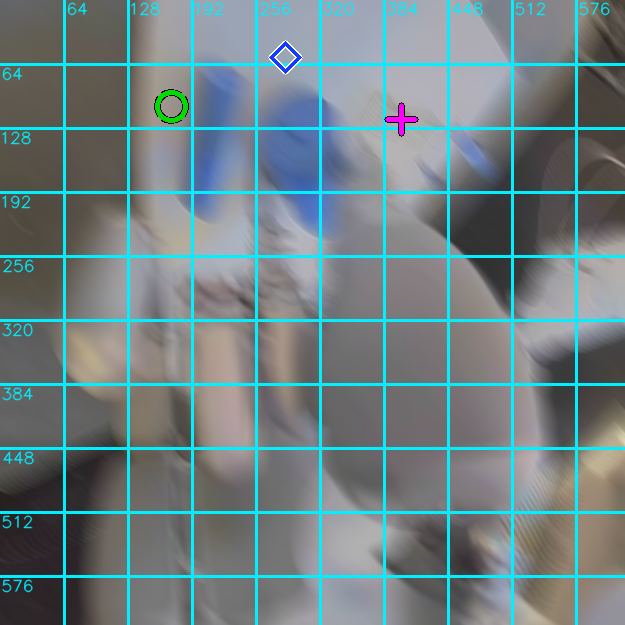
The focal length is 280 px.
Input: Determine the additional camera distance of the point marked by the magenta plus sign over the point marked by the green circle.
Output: about 2.5in
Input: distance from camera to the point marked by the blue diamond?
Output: about 3.3in
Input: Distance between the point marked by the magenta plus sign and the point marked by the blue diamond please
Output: about 3.3in
